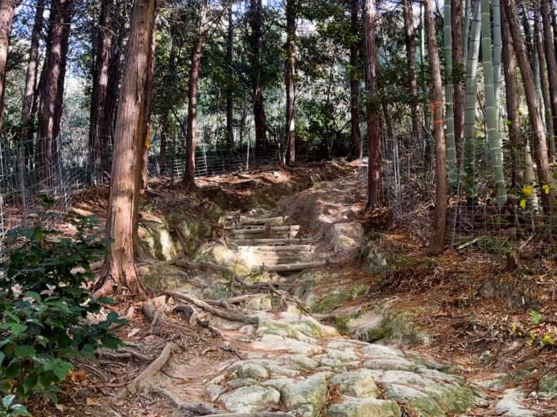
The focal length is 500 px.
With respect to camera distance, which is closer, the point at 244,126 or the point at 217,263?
the point at 217,263

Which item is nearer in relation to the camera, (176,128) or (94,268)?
(94,268)

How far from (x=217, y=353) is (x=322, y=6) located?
1119cm

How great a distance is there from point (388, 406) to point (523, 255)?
3.23 meters

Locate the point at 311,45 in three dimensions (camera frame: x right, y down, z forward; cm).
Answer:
(118, -584, 1803)

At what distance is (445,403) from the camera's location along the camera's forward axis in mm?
3271

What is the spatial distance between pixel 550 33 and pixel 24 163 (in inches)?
495

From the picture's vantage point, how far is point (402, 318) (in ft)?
17.7

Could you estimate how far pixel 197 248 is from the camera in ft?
32.7

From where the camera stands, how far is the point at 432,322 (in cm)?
514

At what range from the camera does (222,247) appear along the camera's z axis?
360 inches

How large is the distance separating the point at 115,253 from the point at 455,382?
3553 millimetres

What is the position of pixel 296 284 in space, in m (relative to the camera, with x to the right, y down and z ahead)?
(0.31, 1.25, 8.32)

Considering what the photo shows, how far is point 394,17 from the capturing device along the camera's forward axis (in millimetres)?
16638

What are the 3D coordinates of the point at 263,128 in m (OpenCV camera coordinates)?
(-0.56, -3.14, 20.03)

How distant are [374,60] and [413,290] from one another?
205 inches

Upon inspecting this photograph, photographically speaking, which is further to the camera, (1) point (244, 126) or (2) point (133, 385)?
(1) point (244, 126)

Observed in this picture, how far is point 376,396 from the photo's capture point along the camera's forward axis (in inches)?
130

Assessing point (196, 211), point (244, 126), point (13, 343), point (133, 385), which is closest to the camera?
point (13, 343)

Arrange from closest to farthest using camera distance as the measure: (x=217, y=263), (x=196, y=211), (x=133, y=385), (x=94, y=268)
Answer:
1. (x=133, y=385)
2. (x=94, y=268)
3. (x=217, y=263)
4. (x=196, y=211)

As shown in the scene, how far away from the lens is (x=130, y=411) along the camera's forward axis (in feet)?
10.2

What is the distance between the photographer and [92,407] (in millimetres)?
3022

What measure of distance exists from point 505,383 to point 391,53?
17.2 m
